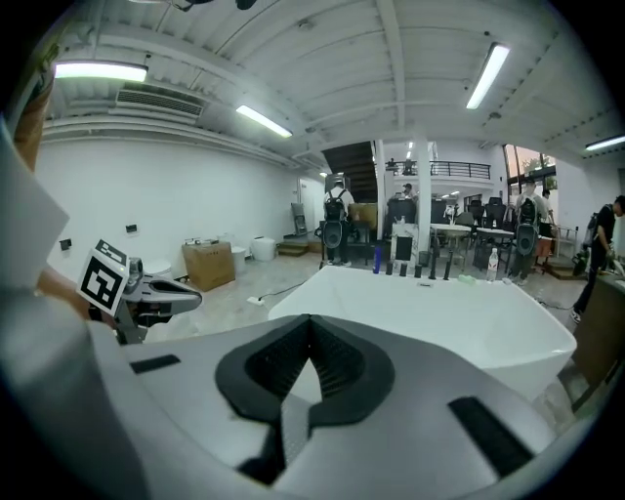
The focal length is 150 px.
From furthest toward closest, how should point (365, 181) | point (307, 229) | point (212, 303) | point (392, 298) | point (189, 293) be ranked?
1. point (307, 229)
2. point (365, 181)
3. point (212, 303)
4. point (392, 298)
5. point (189, 293)

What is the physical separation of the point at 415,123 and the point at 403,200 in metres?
1.63

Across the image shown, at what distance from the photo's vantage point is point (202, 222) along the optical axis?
94.28 inches

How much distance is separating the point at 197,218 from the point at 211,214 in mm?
291

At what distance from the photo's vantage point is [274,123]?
1.91 metres

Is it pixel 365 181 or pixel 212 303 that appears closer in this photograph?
pixel 212 303

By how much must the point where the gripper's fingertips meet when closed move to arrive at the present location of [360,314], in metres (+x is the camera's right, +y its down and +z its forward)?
(0.358, 0.454, 0.872)

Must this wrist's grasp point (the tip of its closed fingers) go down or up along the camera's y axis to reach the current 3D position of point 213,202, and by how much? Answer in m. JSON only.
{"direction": "up", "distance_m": 0.902}

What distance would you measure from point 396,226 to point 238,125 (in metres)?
3.44

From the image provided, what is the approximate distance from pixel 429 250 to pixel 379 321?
7.891 feet

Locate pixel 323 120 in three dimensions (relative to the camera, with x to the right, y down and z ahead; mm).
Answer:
(206, -2277, 2210)

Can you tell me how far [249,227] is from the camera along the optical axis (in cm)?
335.5

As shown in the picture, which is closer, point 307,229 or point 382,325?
point 382,325

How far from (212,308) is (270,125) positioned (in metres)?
2.77

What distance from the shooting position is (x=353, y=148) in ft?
10.28

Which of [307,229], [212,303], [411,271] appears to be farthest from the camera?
[307,229]

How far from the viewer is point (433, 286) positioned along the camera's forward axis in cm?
77.9

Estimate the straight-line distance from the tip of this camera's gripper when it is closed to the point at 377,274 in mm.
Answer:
988

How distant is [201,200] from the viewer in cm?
234.7

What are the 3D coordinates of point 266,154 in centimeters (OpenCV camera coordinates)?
(-109.0, -212.6, 306.0)

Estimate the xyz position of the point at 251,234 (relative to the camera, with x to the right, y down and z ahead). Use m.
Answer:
(-1.476, -0.247, 3.399)

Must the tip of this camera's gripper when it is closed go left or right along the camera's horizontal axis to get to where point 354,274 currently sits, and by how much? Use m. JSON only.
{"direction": "right", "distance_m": 0.317}

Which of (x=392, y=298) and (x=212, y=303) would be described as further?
(x=212, y=303)

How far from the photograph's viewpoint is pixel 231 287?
78.60 inches

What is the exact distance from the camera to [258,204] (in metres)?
3.54

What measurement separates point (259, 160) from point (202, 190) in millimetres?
1696

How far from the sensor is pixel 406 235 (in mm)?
2259
